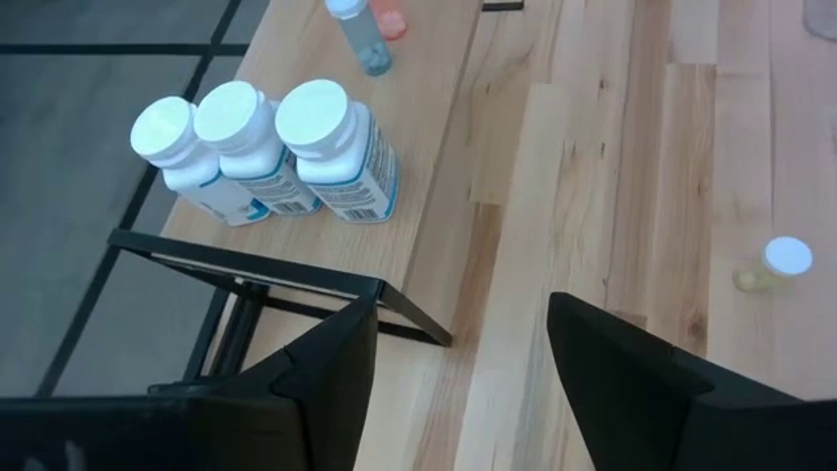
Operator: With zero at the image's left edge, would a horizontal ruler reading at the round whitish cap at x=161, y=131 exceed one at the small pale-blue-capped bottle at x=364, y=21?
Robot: no
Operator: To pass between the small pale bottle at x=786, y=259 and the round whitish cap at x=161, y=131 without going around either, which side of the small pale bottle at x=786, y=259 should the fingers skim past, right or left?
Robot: left
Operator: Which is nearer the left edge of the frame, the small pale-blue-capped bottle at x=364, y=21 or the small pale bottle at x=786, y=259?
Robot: the small pale-blue-capped bottle
